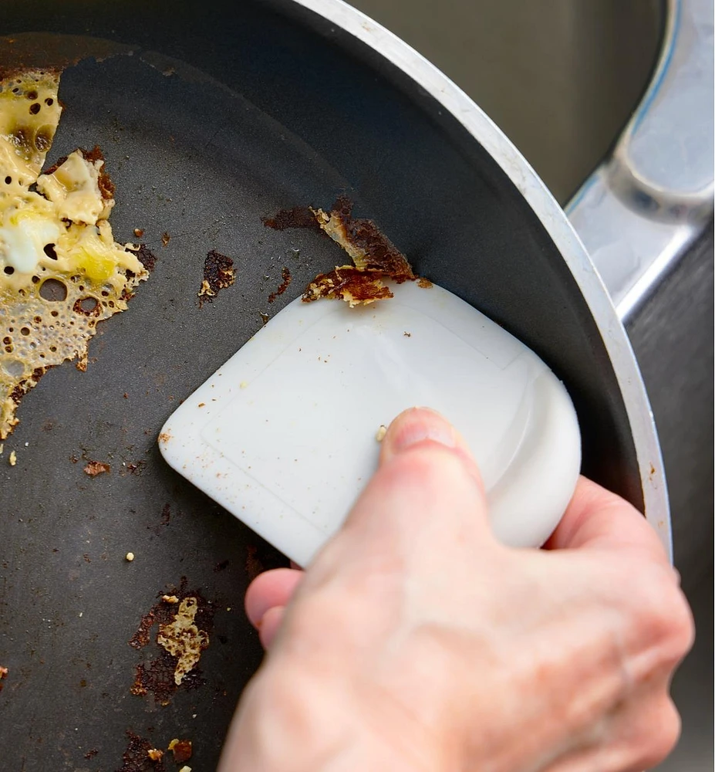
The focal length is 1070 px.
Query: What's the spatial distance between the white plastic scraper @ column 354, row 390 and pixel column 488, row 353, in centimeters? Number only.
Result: 3.0
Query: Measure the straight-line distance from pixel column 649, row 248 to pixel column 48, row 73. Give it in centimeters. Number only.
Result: 13.6
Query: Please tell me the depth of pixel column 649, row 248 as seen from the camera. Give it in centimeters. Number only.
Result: 21.9
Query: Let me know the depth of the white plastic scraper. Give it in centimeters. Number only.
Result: 23.0
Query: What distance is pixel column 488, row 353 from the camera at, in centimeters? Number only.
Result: 22.7
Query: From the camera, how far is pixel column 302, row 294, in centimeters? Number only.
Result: 24.7
